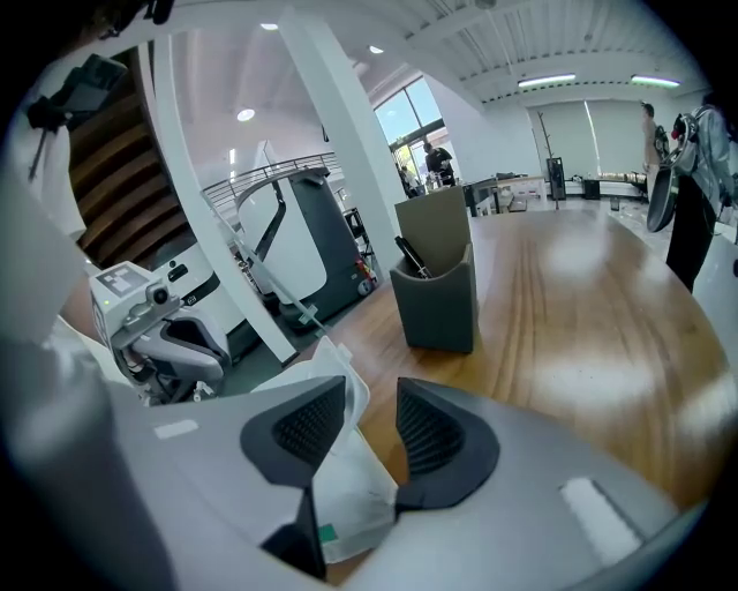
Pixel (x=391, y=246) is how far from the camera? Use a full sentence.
Along the camera's viewing axis, pixel (x=391, y=246) is 101.5 cm out.
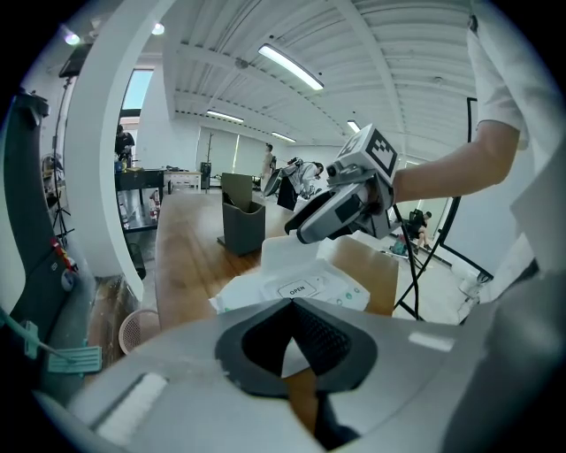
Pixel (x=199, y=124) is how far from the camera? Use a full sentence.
Along the camera's viewing axis, pixel (x=199, y=124) is 371.4 cm out.
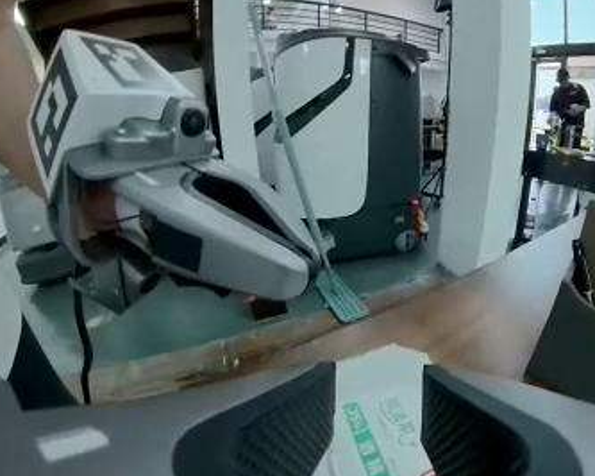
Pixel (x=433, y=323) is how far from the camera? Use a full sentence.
Along the camera's viewing axis, pixel (x=433, y=323) is 27.1 cm out.
